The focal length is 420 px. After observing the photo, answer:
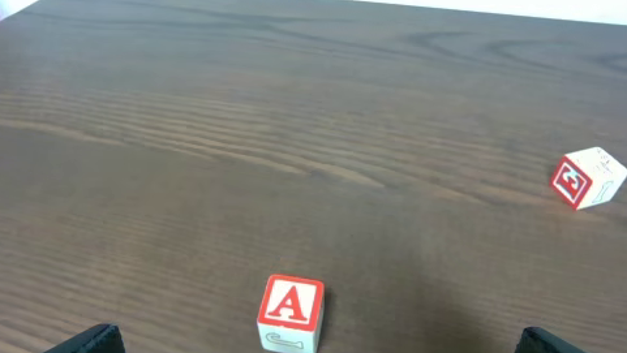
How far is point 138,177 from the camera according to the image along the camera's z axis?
331 mm

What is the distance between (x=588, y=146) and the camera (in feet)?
1.16

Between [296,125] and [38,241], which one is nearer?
[38,241]

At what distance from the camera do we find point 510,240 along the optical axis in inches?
11.08

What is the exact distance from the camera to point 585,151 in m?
0.30

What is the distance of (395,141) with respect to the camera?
14.16 inches

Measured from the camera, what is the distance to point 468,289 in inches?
10.01

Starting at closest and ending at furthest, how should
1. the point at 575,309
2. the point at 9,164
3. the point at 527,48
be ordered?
the point at 575,309, the point at 9,164, the point at 527,48

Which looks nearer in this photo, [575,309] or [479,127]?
[575,309]

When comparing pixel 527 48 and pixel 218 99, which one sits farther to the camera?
pixel 527 48

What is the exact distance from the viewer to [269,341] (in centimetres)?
22.1

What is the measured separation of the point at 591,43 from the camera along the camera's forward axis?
483mm

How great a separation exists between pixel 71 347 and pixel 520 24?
57.3 cm

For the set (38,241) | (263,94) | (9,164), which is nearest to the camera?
(38,241)

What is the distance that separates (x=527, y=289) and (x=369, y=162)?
0.480ft

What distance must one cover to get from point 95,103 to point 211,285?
24.9cm

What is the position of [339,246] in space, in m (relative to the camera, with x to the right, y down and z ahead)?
(0.017, 0.047, 0.280)

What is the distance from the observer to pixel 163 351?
22.8 cm

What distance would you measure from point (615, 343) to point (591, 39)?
1.279 ft

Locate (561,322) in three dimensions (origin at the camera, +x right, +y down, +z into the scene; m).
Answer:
(0.143, 0.084, 0.238)

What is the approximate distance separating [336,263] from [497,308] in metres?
0.10

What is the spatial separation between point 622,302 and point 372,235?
15.5 cm

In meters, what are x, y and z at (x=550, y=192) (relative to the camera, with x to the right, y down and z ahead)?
(0.177, 0.012, 0.314)
